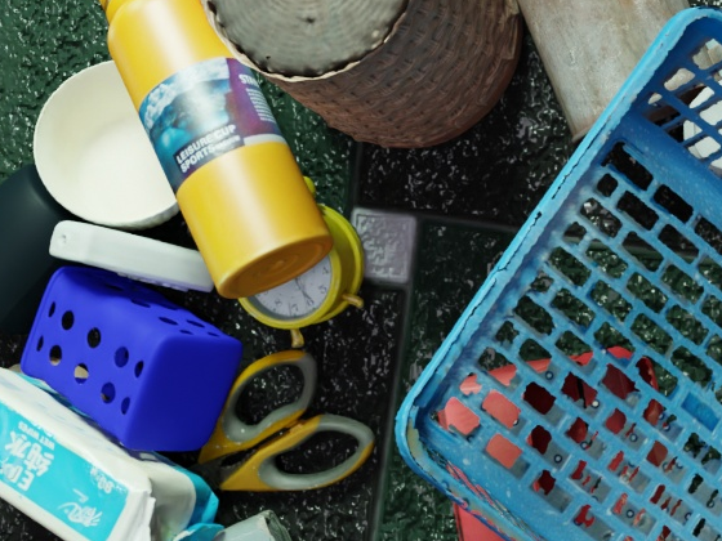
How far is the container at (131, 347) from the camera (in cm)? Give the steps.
Endpoints: (34, 317), (222, 410)
Actual size: about 13.9 cm
Size in pixels = sqrt((222 - 34)^2 + (410 - 317)^2) = 210 px
Focal length: about 1180 px
Depth = focal length * actual size / size in pixels = 1180 * 13.9 / 210 = 78.1 cm
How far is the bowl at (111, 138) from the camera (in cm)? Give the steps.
Endpoints: (76, 73), (146, 229)
Actual size: about 11.5 cm
Size in pixels = sqrt((146 - 76)^2 + (229 - 73)^2) = 171 px
Depth = focal length * actual size / size in pixels = 1180 * 11.5 / 171 = 79.4 cm
